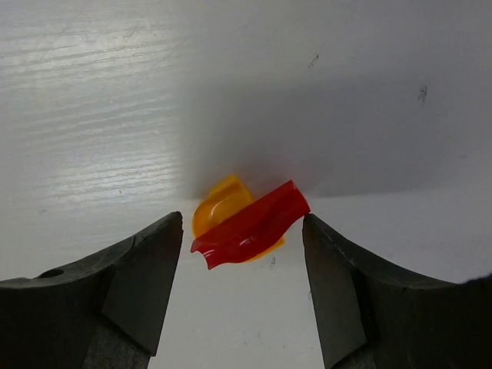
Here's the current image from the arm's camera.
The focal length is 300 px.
Tell me the sideways offset of the wider orange plastic plate near [229, 196] relative to the end effector. In meters, please. Count right as positive.
-0.007
Determine if the end effector, advanced 0.03 meters along its pointing direction, would still be short of the wider orange plastic plate near [229, 196].
no
